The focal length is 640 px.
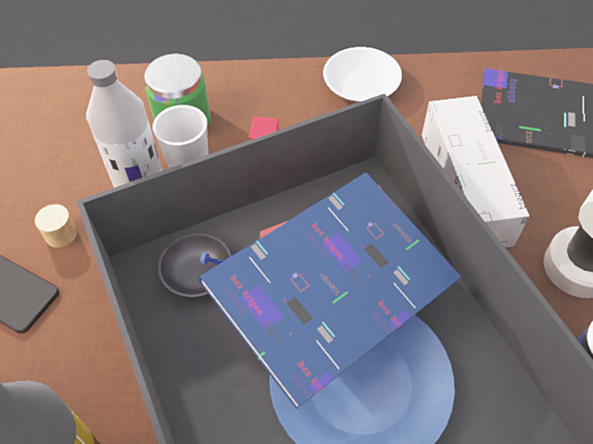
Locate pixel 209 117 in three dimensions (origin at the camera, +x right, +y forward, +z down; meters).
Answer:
(-0.128, 0.947, -0.155)

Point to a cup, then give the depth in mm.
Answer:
(181, 130), 857 mm

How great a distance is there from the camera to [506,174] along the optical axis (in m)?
0.808

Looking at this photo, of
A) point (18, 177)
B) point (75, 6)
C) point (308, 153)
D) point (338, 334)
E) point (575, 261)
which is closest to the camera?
point (338, 334)

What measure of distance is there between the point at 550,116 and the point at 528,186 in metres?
0.136

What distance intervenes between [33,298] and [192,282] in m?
0.192

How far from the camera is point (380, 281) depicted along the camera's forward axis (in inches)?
27.53

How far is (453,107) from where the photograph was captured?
87.5 centimetres

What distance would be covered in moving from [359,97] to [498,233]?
1.033ft

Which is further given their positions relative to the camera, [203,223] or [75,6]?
[75,6]

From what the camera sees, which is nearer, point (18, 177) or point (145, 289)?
point (145, 289)

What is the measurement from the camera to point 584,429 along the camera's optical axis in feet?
2.165

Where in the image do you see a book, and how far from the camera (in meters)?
(328, 286), 0.684 meters

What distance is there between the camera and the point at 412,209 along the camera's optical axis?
85.6 centimetres

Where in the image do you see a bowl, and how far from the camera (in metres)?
(361, 74), 1.008 metres

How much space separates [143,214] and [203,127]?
0.139m

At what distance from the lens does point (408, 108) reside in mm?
970

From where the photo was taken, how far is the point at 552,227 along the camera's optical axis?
2.772 ft

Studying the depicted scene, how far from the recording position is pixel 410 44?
2.037 m

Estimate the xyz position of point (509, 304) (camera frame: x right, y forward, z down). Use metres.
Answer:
(0.235, 0.710, 0.092)
